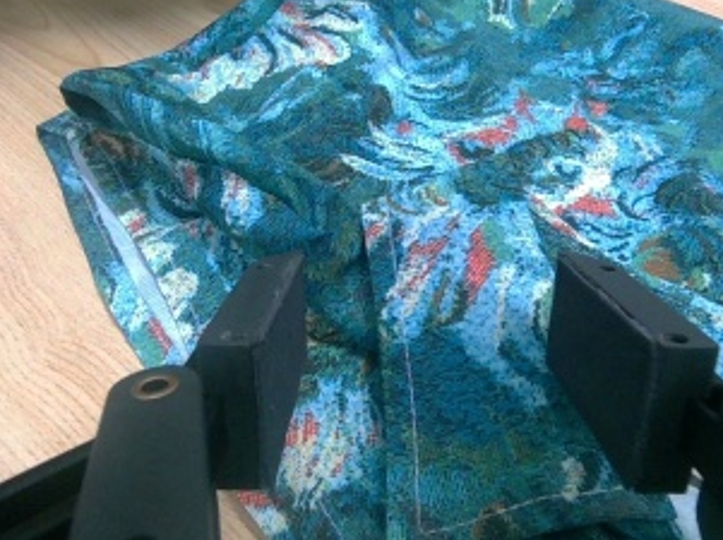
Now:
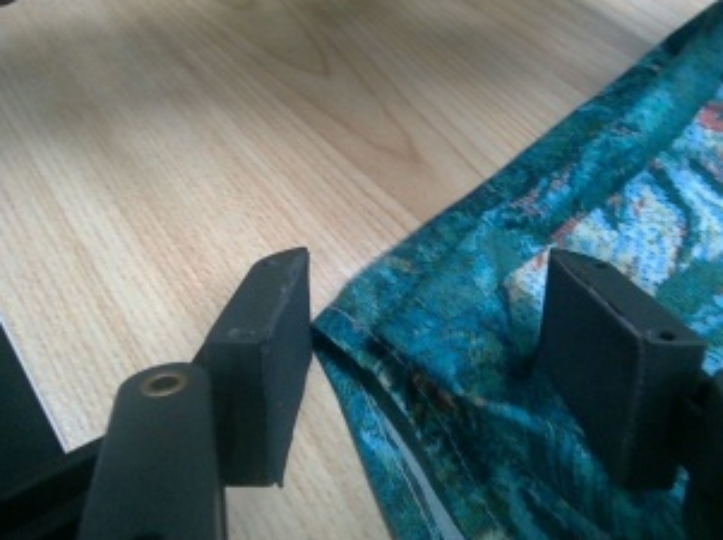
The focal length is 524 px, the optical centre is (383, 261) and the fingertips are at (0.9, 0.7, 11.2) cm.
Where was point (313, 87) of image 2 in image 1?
[35, 37]
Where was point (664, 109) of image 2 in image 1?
[260, 2]
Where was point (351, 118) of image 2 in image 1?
[59, 50]
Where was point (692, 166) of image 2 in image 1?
[279, 31]
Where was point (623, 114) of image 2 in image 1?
[239, 4]
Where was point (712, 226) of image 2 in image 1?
[283, 57]
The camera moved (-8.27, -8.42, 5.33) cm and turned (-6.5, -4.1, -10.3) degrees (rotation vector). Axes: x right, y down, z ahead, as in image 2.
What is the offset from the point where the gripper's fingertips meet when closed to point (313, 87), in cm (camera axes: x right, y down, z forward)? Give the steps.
Same point in image 1: (35, 37)
Lens distortion: small
With the camera's turn undone = (35, 37) rotated by (6.5, 4.1, 10.3) degrees = (118, -84)
Parallax in x = 118 - 313 = -195 px
Pixels from centre = 118 - 383 = -265 px
Depth = (focal length · move right - pixels from centre · move ahead) / parallax = (524 · (-8.27) - (-265) · 5.33) / (-195) = (-4333.48 - (-1412.45)) / (-195) = -2921.03 / (-195) = 15.0 cm
Right of the camera = (x - centre x) · depth / focal length = (313 - 383) · 15.0 / 524 = -2.0 cm
Down from the camera = (y - centre y) · depth / focal length = (87 - 261) · 15.0 / 524 = -5.0 cm
Offset = (right, down, depth) - fingertips = (-2.0, -5.0, 15.0) - (0.9, 0.7, 11.2) = (-2.9, -5.7, 3.8) cm
Would closing now pinch that exact spot? no
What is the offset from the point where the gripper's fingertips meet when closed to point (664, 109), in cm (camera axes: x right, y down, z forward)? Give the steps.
Same point in image 1: (260, 2)
Lens distortion: small
With the camera's turn undone = (260, 2) rotated by (6.5, 4.1, 10.3) degrees = (348, -89)
Parallax in x = 348 - 664 = -316 px
Pixels from centre = 348 - 383 = -35 px
Depth = (focal length · move right - pixels from centre · move ahead) / parallax = (524 · (-8.27) - (-35) · 5.33) / (-316) = (-4333.48 - (-186.55)) / (-316) = -4146.93 / (-316) = 13.1 cm
Right of the camera = (x - centre x) · depth / focal length = (664 - 383) · 13.1 / 524 = 7.0 cm
Down from the camera = (y - centre y) · depth / focal length = (109 - 261) · 13.1 / 524 = -3.8 cm
Offset = (right, down, depth) - fingertips = (7.0, -3.8, 13.1) - (0.9, 0.7, 11.2) = (6.1, -4.5, 1.9) cm
Would closing now pinch that exact spot? no
